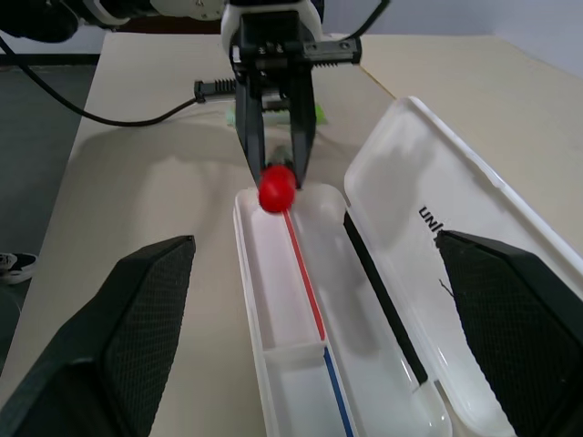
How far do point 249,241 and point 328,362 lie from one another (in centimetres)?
10.4

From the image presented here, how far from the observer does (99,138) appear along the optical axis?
35.7 cm

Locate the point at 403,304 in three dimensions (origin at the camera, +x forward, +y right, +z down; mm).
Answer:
(211, 68, 50)

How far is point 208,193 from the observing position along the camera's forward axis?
306 mm

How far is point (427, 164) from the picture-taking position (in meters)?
0.215

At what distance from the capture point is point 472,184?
184mm

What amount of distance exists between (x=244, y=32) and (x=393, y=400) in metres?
0.217

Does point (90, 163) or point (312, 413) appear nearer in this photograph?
point (312, 413)

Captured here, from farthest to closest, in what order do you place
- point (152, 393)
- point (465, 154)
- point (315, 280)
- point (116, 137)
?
point (116, 137) → point (315, 280) → point (465, 154) → point (152, 393)

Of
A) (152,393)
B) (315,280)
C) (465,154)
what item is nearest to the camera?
(152,393)

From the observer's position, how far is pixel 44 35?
0.295 meters

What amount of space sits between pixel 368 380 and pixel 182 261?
15.4 cm

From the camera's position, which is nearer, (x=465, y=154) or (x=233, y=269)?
(x=465, y=154)

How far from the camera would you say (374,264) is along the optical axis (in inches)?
9.31

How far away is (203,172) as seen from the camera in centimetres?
32.5

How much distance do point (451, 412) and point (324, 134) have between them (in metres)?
0.284

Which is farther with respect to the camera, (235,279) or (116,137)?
(116,137)

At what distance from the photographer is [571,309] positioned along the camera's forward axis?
0.201 ft

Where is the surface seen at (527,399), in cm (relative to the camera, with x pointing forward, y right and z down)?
(6.5, 4.4, 3.3)

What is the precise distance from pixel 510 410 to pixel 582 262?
0.309ft

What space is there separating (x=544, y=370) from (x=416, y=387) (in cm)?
15.4

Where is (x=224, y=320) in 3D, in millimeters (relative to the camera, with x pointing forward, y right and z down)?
(224, -39, 63)

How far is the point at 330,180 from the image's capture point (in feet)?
1.083
